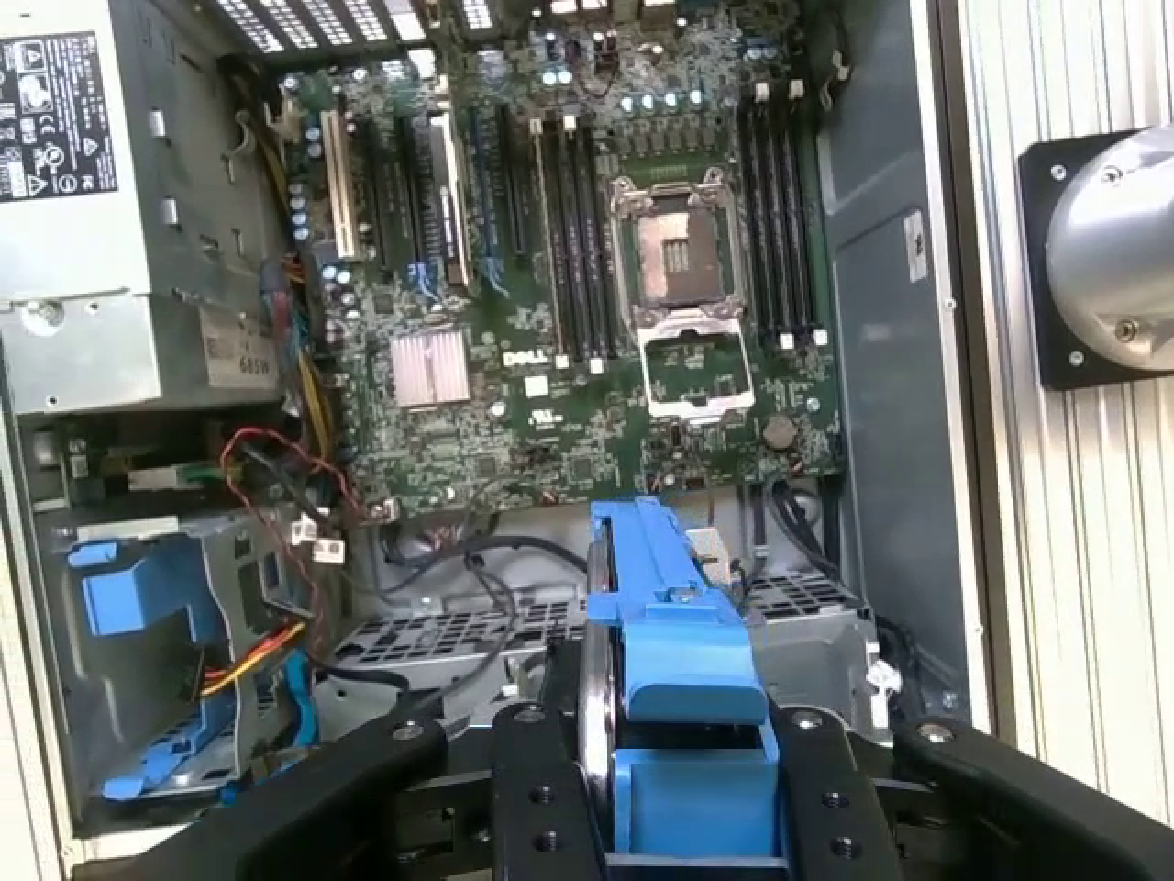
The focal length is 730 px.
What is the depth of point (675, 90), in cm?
44.5
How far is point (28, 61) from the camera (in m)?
0.297
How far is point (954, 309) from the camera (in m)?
0.307
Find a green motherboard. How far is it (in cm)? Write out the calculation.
Position in the image: (556, 219)
Edge pixels: (310, 284), (819, 229)
Apparent size = sqrt((819 - 310)^2 + (284 - 229)^2) = 512 px
Actual size ≈ 31.8 cm
Depth = focal length * actual size / apparent size = 730 * 31.8 / 512 = 45.3 cm
